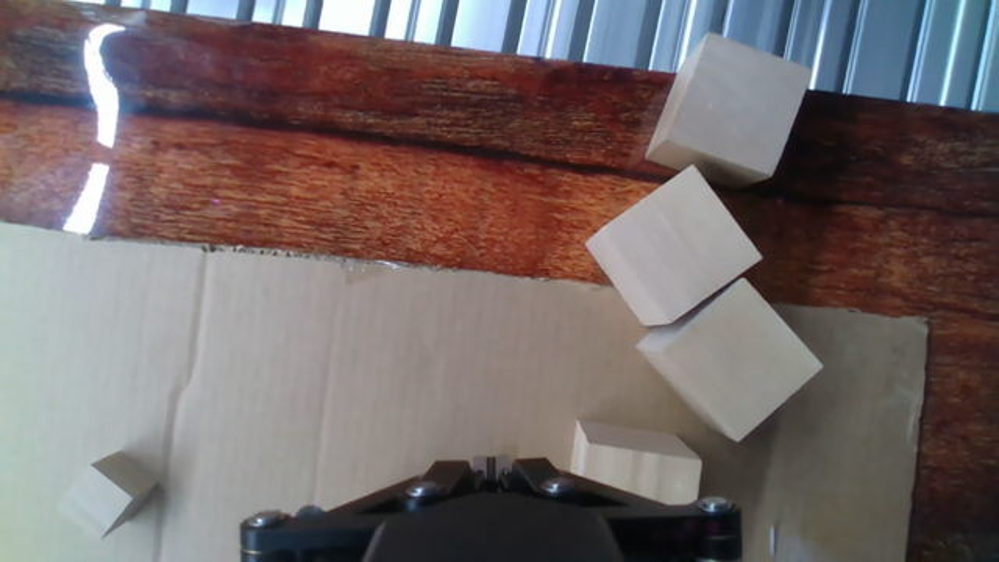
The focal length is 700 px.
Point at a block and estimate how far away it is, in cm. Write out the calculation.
Location: (671, 250)
Opposite edges: (639, 203), (706, 296)
Span in the image = √((706 - 639)² + (296 - 203)²) = 115 px
Actual span ≈ 5.9 cm
Depth = focal length × actual span / span in the image = 700 × 5.9 / 115 = 35.9 cm
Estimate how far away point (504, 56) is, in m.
0.424
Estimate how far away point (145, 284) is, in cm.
41.8
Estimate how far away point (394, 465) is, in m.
0.415
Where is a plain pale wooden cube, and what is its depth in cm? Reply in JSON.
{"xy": [102, 501], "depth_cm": 38.5}
